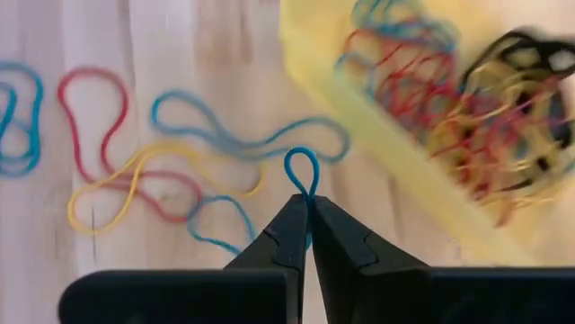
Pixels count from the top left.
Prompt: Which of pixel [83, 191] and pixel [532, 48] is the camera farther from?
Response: pixel [532, 48]

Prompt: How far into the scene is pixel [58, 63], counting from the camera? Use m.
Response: 0.205 m

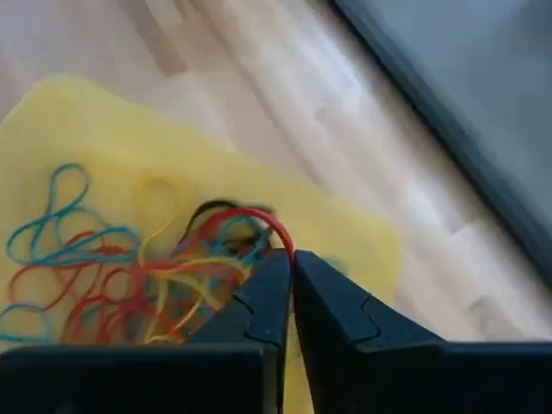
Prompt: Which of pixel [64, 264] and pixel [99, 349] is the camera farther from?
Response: pixel [64, 264]

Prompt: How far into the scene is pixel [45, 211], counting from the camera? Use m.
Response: 0.257 m

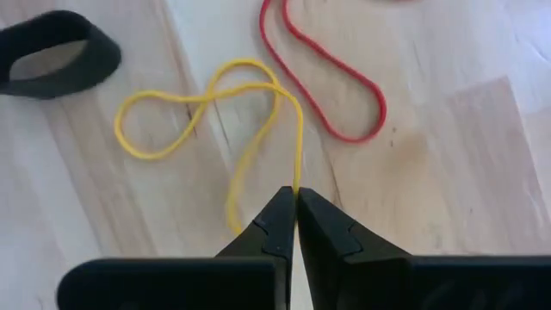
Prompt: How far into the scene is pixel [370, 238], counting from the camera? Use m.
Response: 0.067 m

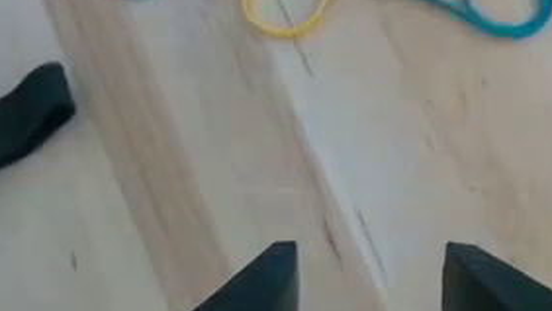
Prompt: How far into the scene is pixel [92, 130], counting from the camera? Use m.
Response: 0.253 m

